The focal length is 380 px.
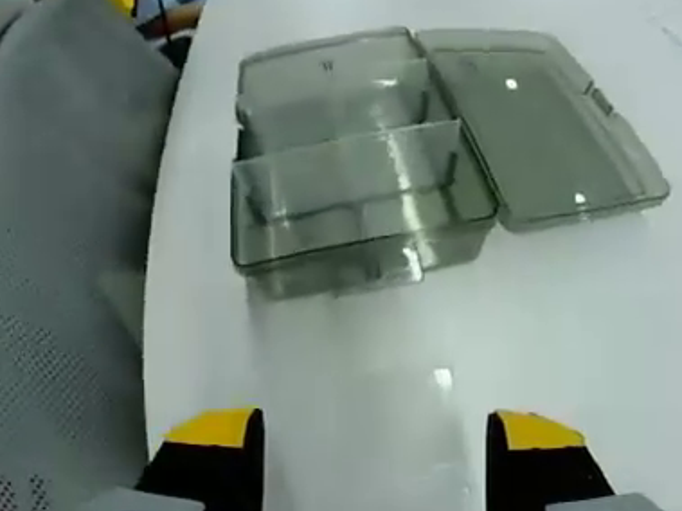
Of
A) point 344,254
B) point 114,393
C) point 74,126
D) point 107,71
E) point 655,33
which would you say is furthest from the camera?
point 655,33

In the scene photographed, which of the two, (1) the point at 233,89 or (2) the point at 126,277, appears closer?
(2) the point at 126,277

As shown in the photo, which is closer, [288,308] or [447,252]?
[447,252]

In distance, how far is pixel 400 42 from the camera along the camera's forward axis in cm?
22.6

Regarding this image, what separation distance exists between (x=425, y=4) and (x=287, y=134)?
0.228m

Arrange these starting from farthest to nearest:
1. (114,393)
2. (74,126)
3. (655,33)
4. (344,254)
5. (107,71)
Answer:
1. (655,33)
2. (107,71)
3. (74,126)
4. (114,393)
5. (344,254)

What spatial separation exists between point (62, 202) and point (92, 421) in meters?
0.142

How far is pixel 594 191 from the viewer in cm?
17.0

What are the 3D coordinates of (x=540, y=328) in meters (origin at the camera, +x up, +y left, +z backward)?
(-0.037, -0.098, -0.167)

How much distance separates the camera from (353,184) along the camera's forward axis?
0.666 feet

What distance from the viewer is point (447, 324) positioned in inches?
6.96

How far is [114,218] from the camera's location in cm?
24.1

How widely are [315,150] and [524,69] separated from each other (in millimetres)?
168

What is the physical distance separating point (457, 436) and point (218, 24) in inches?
17.63

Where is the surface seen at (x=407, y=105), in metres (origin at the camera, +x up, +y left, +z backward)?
(0.094, -0.041, -0.223)

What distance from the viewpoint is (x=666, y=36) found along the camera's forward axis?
27.3cm

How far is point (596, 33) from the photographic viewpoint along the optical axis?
278mm

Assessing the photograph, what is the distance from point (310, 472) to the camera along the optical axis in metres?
0.154

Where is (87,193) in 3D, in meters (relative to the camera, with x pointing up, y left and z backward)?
(0.042, 0.182, -0.225)

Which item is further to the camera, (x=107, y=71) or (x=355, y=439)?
(x=107, y=71)

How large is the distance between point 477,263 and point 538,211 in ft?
0.139

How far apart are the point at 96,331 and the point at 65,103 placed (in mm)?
170

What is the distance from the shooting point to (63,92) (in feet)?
0.698
